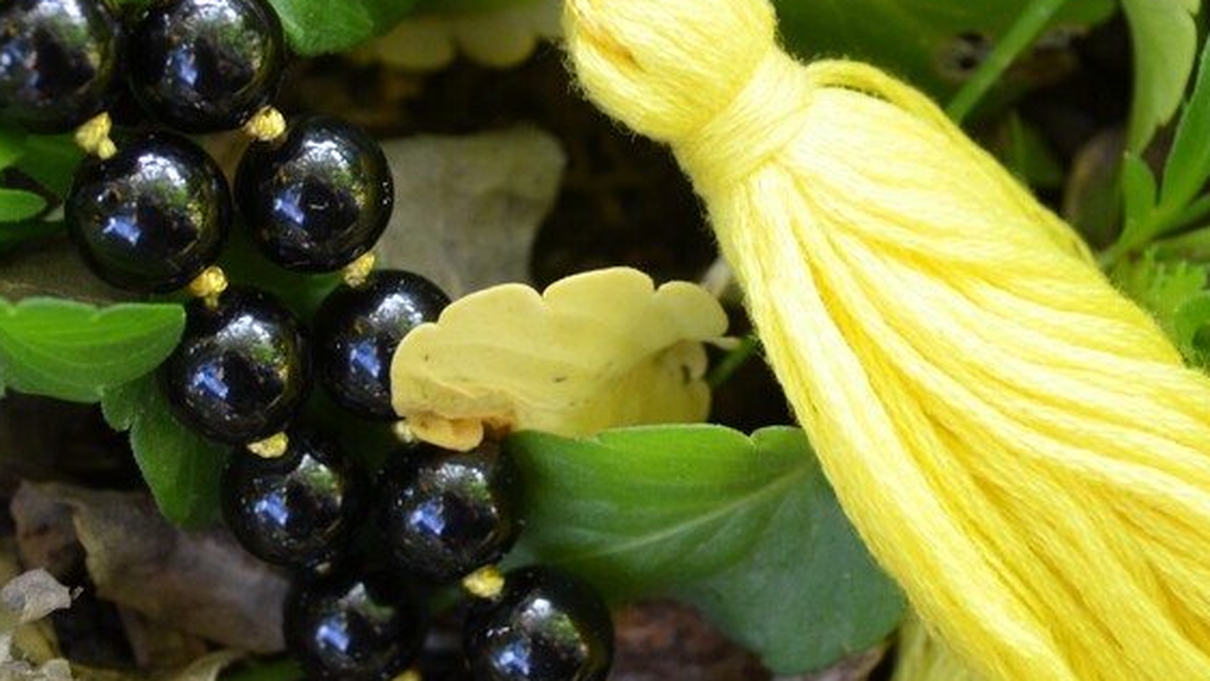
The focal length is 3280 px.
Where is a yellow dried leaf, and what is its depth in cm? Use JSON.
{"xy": [559, 359], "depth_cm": 17.0}
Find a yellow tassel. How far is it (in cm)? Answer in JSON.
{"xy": [1077, 553], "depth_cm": 16.4}
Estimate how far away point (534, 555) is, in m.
0.18
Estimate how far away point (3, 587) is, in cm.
17.5
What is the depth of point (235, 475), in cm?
17.2
